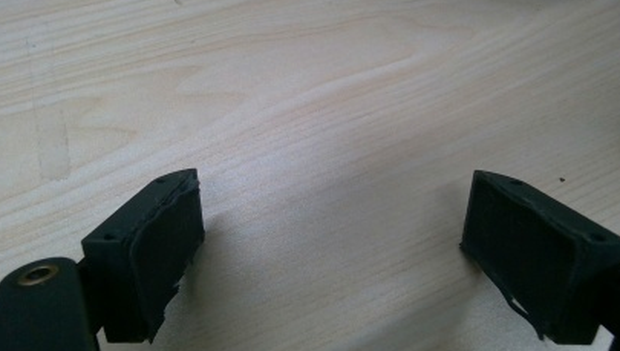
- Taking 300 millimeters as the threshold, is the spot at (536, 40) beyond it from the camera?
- no
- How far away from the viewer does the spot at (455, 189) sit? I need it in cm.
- Estimated at 12.2 centimeters.
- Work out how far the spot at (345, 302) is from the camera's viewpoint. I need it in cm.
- Its depth is about 10.4 centimeters.
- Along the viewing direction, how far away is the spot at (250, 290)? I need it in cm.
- Depth: 10.4 centimeters.
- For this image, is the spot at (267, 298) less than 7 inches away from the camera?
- yes
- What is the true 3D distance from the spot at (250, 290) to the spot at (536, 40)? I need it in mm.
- Approximately 171 millimeters.
